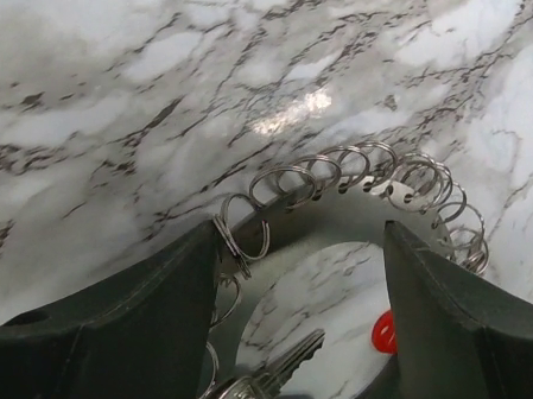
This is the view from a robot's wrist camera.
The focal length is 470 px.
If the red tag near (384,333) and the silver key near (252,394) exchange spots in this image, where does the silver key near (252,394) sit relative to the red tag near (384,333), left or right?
right
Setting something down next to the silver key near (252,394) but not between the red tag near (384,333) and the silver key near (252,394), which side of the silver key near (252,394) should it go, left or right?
left
